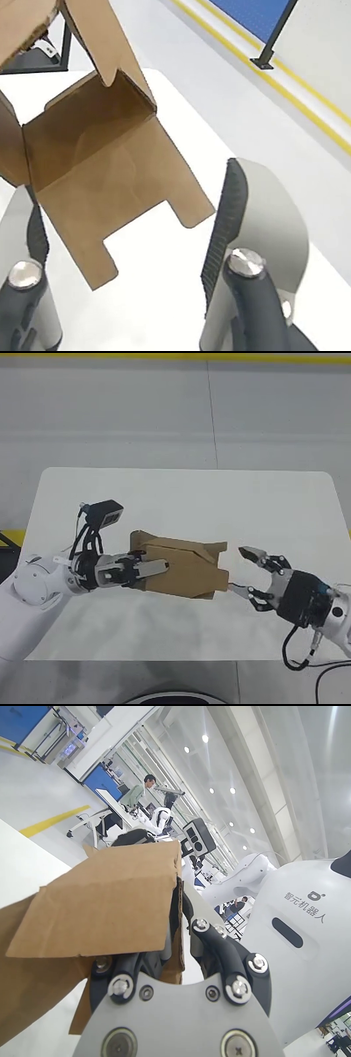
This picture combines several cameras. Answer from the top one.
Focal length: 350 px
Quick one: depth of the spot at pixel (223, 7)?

Looking through the camera, the spot at pixel (223, 7) is about 218.6 centimeters away.

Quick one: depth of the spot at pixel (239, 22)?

Looking through the camera, the spot at pixel (239, 22) is about 213.8 centimeters away.

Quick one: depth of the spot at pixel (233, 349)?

Looking through the camera, the spot at pixel (233, 349) is about 7.7 centimeters away.

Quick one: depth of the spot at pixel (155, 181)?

Looking through the camera, the spot at pixel (155, 181) is about 18.4 centimeters away.

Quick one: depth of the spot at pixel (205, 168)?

Looking through the camera, the spot at pixel (205, 168) is about 61.4 centimeters away.

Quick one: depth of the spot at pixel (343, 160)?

Looking through the camera, the spot at pixel (343, 160) is about 177.0 centimeters away.

